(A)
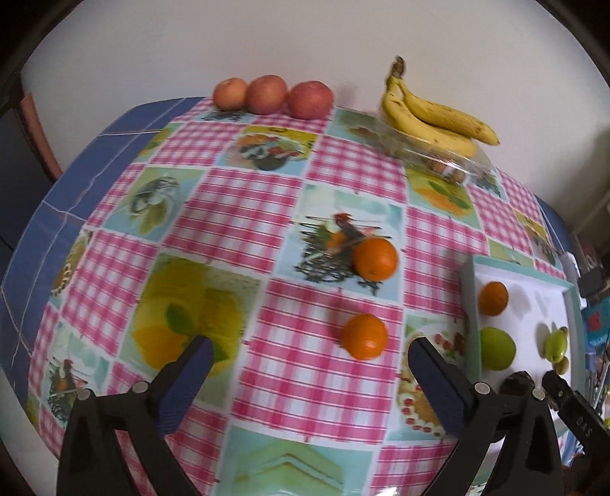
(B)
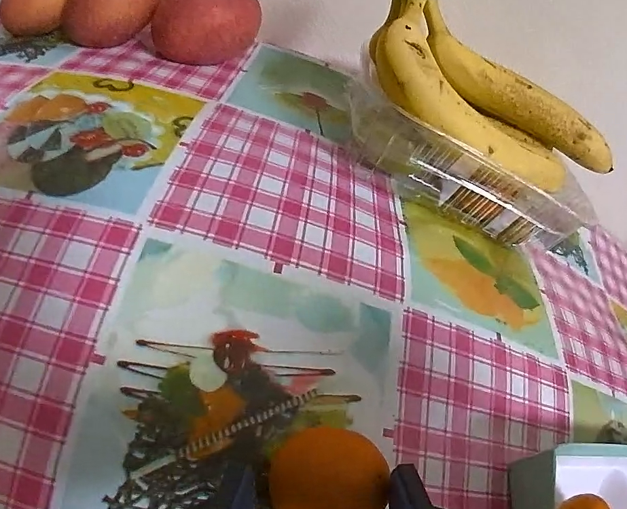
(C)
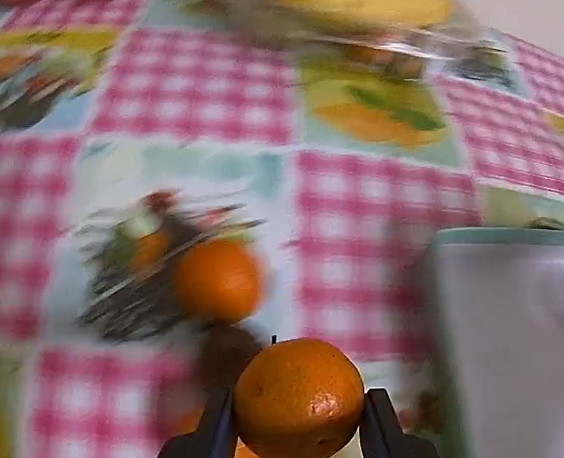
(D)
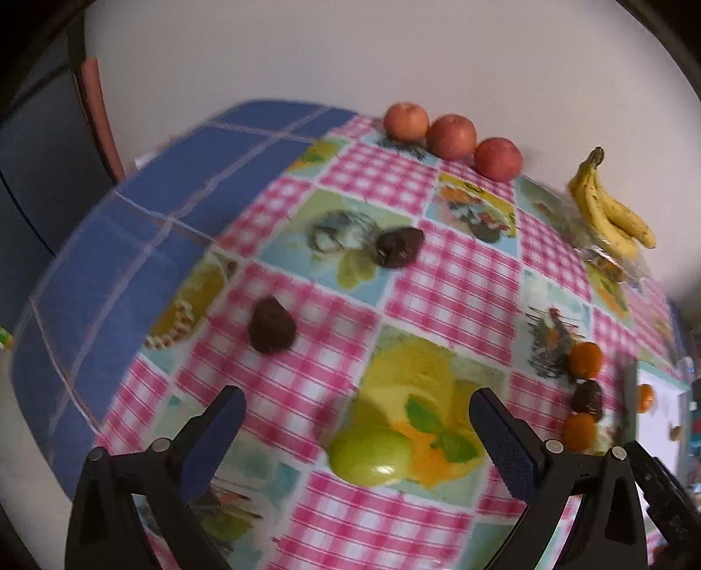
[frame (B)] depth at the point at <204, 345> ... 6.0in
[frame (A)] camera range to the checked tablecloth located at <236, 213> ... 9.3in
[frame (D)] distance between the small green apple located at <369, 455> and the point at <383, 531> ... 2.8in
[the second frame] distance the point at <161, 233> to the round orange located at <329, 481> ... 4.9in
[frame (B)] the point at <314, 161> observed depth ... 9.8in
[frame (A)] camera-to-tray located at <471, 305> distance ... 7.3in
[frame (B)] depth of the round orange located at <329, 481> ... 4.2in
